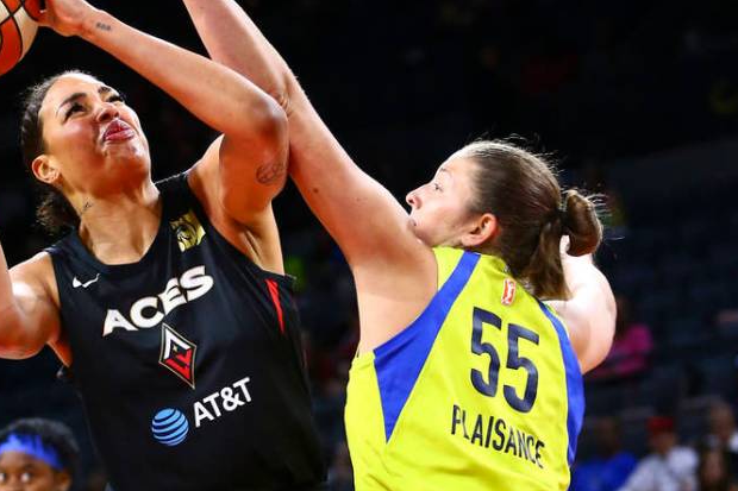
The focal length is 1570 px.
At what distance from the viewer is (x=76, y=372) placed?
376 cm

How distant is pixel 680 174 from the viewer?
15.4 metres

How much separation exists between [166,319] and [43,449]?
1.98m

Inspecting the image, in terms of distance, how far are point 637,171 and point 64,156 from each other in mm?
12230

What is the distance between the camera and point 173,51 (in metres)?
3.37

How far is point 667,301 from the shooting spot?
12.6 meters

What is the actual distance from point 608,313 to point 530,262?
16.6 inches

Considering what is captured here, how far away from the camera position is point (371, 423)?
3.19 m

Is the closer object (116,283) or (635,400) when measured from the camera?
(116,283)

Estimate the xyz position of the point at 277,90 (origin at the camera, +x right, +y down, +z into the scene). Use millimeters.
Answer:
(-202, -343, 3472)

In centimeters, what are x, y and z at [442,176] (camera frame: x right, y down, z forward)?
(16, -15, 344)

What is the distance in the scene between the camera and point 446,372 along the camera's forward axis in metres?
3.17

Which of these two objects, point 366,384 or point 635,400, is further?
point 635,400

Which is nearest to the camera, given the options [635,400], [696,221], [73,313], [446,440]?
[446,440]

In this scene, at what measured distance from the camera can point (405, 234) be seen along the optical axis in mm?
3192

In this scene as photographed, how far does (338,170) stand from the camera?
10.6ft

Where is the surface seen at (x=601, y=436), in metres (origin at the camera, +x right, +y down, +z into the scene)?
(1.55, 1.27, 10.60)

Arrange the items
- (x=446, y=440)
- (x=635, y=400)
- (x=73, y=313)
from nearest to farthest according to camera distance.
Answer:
(x=446, y=440)
(x=73, y=313)
(x=635, y=400)

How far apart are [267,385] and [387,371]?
55 cm

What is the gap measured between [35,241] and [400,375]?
14020 millimetres

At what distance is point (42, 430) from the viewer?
554 cm

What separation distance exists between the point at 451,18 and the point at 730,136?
3518 millimetres

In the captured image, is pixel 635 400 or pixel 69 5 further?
pixel 635 400
